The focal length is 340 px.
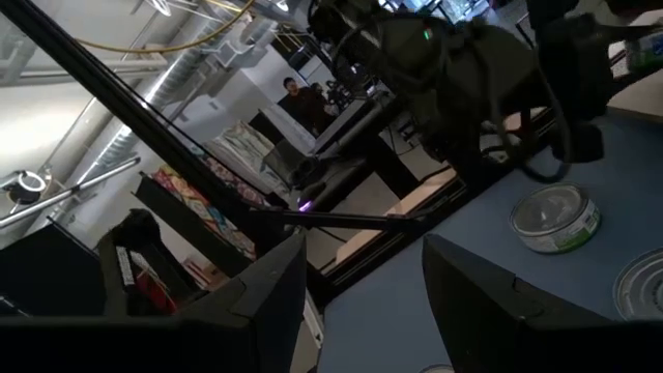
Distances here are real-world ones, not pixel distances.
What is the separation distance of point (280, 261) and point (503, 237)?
426 millimetres

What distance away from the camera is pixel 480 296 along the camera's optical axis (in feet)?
0.23

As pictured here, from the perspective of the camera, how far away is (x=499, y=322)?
2.54 inches

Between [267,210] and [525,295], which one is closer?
[525,295]

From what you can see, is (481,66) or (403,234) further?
(403,234)

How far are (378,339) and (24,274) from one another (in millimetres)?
1549

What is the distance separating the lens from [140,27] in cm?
315.0

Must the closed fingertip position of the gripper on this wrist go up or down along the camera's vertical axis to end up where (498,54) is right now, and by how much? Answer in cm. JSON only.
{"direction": "up", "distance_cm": 13.3}

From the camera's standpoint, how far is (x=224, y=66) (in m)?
3.83

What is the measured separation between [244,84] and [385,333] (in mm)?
3901

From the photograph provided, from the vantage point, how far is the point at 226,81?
3.89m

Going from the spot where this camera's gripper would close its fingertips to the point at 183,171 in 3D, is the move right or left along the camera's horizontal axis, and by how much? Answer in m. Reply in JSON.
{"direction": "left", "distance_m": 0.272}

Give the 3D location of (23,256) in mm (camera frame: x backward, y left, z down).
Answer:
(-1346, 1254, 274)

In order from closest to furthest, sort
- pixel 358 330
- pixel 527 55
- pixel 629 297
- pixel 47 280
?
pixel 629 297
pixel 527 55
pixel 358 330
pixel 47 280

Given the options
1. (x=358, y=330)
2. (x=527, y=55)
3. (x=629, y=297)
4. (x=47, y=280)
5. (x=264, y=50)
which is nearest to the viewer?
(x=629, y=297)

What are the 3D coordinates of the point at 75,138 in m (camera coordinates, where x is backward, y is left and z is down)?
(-3.477, 2.703, -0.524)

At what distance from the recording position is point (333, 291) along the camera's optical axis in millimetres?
650

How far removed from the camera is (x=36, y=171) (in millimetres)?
3500

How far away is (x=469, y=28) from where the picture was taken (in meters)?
0.29

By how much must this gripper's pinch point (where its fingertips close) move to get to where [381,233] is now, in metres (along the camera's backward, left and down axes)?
(-0.555, -0.084, 0.070)

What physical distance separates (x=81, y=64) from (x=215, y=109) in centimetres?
366.2

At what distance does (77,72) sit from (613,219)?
0.74m

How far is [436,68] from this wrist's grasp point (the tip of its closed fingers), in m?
0.29

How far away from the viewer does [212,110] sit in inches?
155.62

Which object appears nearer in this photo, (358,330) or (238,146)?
(358,330)

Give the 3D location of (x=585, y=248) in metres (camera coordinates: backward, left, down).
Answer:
(-0.337, -0.255, 0.060)

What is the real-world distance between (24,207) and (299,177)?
3.50 metres
